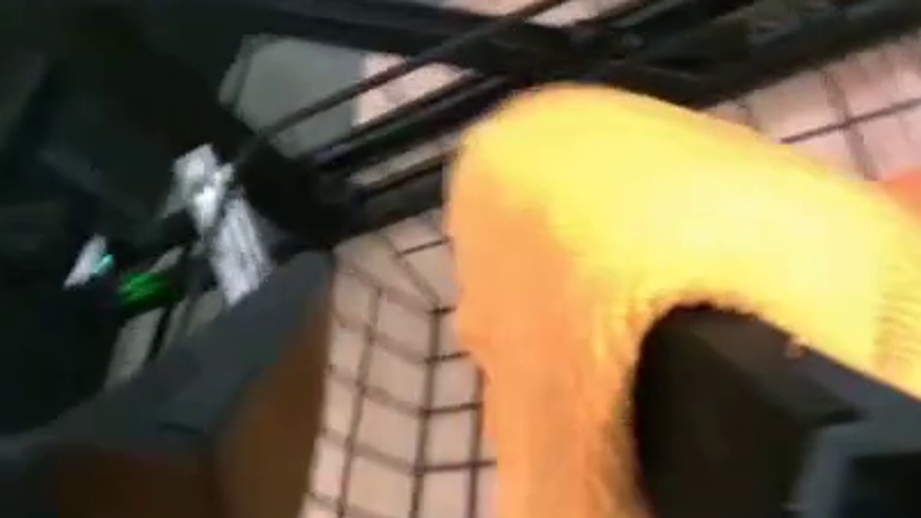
Input: How far forward until the jaws are level with the white tag at <237, 248>?
Output: 26.2 cm
Input: Sideways, where's the white tag at <237, 248> compared to the fingertips?
Output: Left: 9.8 cm
